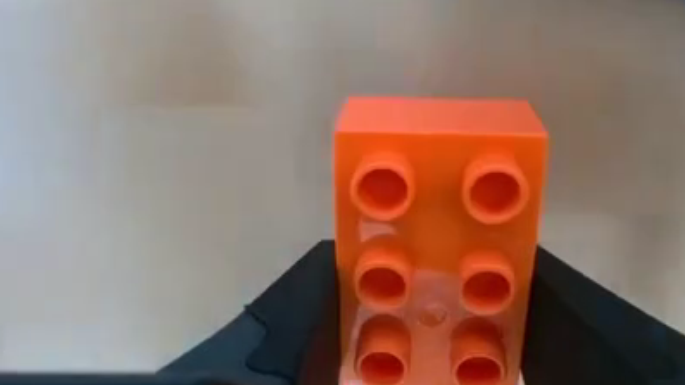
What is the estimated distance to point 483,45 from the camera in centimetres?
10.8

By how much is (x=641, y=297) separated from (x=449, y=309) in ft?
0.244

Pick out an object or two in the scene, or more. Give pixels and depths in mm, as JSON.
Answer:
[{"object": "orange-red brick", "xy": [440, 270], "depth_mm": 89}]

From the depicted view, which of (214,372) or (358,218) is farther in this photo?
(358,218)

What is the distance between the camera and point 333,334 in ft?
0.278

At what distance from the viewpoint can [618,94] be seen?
112mm

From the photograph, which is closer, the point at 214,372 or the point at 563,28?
the point at 214,372

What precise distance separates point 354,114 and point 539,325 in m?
0.043

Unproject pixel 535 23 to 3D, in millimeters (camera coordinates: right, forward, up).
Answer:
(38, 105, 33)

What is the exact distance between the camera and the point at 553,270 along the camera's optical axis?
0.087 meters

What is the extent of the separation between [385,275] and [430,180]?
0.017 metres

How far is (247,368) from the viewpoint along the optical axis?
61 millimetres

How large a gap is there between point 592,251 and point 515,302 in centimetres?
5.3

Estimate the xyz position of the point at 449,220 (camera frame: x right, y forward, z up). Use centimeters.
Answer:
(1.7, 8.6, -0.4)

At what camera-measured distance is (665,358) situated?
60 mm

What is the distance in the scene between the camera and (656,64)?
0.111 meters

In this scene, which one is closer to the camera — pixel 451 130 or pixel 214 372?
pixel 214 372

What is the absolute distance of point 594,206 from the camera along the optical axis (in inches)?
4.93
